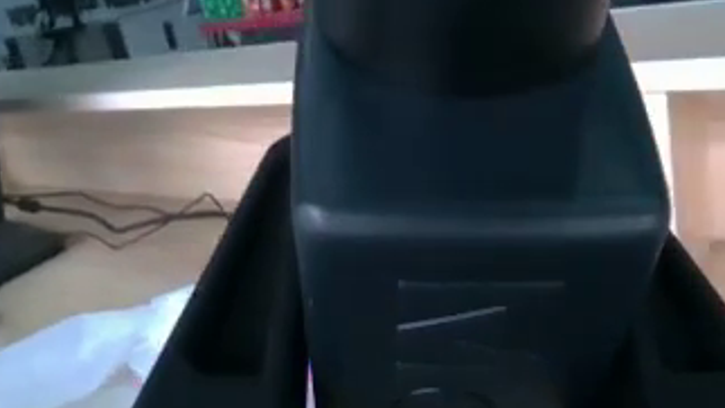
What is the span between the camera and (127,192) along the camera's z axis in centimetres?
96.8

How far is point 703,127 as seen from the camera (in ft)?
1.649

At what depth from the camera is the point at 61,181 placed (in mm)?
1059

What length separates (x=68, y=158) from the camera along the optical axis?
3.318 feet

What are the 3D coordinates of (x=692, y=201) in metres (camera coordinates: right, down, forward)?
(0.227, -0.002, 0.498)

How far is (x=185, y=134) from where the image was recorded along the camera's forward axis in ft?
2.686

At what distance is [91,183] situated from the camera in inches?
39.74

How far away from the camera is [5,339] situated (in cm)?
70.9

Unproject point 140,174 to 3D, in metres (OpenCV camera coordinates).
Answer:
(-0.277, -0.037, 0.923)

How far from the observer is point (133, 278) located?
2.479 feet

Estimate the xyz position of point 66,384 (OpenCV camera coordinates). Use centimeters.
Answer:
(-19.9, 12.1, 50.3)

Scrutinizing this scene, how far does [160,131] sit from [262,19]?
1.595 meters

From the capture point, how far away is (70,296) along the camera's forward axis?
757mm
